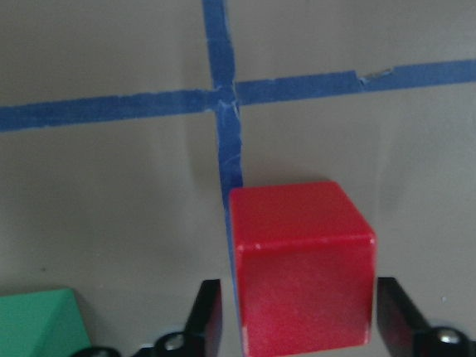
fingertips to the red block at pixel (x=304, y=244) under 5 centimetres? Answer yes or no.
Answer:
yes
